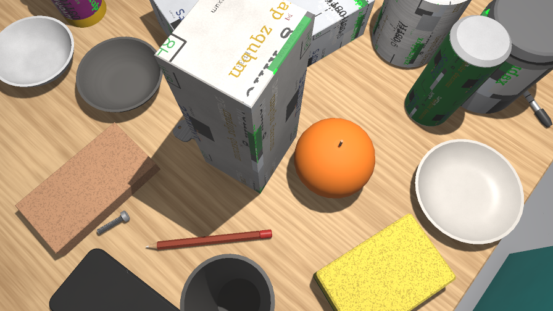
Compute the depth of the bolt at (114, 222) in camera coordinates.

41.6 centimeters

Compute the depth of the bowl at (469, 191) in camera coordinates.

43.5 centimeters

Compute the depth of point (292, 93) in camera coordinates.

32.0 centimeters

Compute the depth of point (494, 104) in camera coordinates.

44.2 centimeters

